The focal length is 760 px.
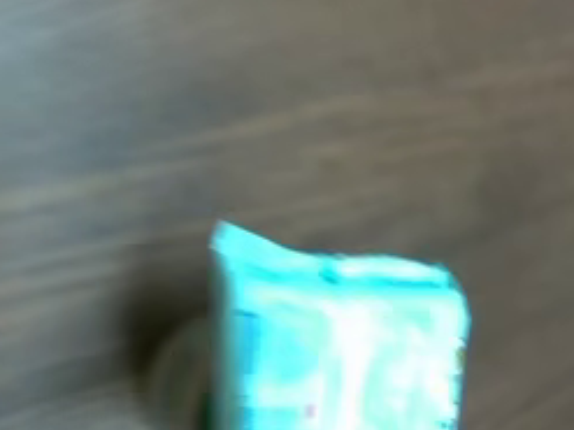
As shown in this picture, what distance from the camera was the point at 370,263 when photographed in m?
0.23

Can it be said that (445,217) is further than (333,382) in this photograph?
Yes

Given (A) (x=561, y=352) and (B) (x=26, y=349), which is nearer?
(B) (x=26, y=349)

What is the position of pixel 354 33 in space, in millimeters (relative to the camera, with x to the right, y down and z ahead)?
(28, -80, 340)

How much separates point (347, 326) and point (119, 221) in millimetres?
117

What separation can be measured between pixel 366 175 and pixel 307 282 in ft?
0.45

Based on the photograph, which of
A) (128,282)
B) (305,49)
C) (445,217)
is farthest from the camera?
(445,217)

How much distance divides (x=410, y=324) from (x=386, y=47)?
0.16m

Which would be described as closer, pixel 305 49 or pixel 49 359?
pixel 49 359

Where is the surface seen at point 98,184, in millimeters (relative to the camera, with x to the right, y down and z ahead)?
(-74, -12, 290)

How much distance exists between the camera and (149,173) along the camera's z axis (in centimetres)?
29.9

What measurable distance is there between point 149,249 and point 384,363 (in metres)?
0.12

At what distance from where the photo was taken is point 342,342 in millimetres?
215

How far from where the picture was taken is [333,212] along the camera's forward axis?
1.106ft

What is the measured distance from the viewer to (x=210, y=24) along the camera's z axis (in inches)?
12.18

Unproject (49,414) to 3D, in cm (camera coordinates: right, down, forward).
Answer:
(-9.2, 7.8, 28.2)

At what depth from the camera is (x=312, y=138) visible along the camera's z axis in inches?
13.07

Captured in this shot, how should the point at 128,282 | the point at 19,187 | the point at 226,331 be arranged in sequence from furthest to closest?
the point at 128,282, the point at 19,187, the point at 226,331

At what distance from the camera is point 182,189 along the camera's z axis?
305mm

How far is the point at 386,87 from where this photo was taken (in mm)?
348

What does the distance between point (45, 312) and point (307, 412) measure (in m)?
0.12

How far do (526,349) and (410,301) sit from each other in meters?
0.19

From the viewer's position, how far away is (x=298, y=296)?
21.2cm
